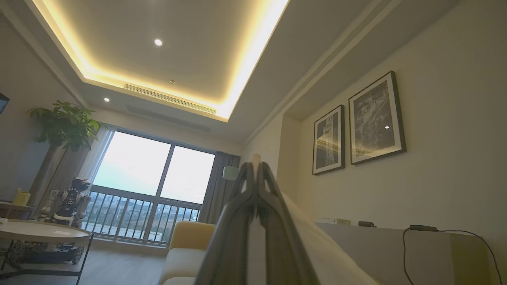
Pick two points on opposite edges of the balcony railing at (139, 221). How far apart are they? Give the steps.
True size ≈ 82.2 cm
Edges: (136, 241), (145, 194)
Apparent size = √((145 − 136)² + (241 − 194)²) = 48 px
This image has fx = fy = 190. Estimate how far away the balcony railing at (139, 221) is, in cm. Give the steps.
Depth = focal length × true size ÷ apparent size = 190 × 82.2 ÷ 48 = 325.4 cm
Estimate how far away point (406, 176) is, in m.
1.109
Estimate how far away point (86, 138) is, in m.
2.693
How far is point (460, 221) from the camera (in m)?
0.823
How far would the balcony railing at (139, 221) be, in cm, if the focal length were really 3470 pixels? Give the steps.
Depth = focal length × true size ÷ apparent size = 3470 × 82.2 ÷ 48 = 5942.4 cm
